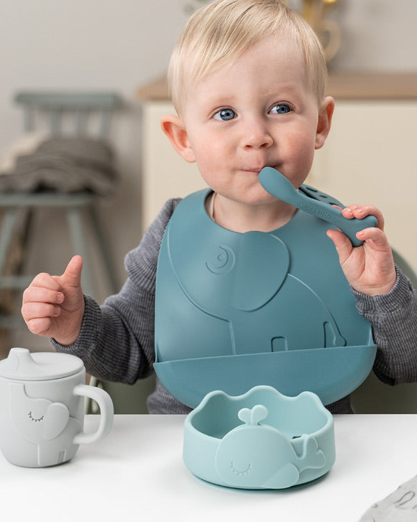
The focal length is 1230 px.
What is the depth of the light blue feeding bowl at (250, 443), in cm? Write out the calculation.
Endpoints: (183, 437), (334, 437)
Actual span ≈ 12.4 cm
Span in the image = 334 − 183 = 151 px
Distance from the camera = focal length × actual span / span in the image = 1230 × 12.4 / 151 = 101.0 cm
